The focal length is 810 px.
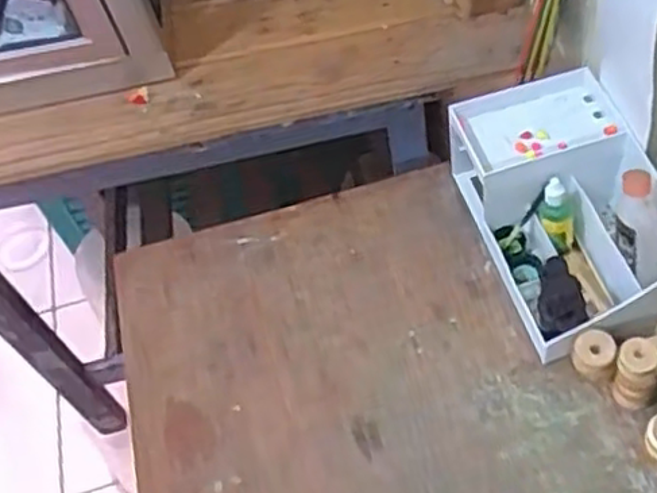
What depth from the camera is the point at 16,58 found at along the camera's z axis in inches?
30.14

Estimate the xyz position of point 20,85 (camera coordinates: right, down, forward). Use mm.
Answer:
(-275, -147, 780)

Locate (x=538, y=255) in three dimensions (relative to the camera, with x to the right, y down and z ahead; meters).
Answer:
(0.195, 0.009, 0.730)

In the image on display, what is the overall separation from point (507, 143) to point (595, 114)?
89 mm

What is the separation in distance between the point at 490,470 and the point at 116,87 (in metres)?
0.491

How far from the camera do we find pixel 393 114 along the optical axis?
2.699ft

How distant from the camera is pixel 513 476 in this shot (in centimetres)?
63.9

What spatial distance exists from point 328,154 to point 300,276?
0.740m

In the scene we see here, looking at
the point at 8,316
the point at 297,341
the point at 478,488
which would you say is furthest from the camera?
the point at 8,316

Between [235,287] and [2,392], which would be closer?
[235,287]

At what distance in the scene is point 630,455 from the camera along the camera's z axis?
0.629 metres

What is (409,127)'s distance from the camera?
0.861 metres

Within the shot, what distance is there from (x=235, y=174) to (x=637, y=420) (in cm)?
98.0

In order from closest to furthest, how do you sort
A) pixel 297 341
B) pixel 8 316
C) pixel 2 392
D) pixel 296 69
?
pixel 297 341 < pixel 296 69 < pixel 8 316 < pixel 2 392

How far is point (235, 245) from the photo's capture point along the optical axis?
0.803 meters

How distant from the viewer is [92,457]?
1429 mm

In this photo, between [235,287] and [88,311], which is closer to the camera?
[235,287]

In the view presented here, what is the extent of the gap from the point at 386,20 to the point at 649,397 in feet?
1.499

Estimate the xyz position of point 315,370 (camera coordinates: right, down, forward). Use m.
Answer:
(-0.010, 0.107, 0.715)

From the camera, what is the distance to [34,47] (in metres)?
0.763

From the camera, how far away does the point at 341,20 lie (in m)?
0.840

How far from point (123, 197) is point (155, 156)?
74.8 cm

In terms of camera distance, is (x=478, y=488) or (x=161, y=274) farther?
(x=161, y=274)
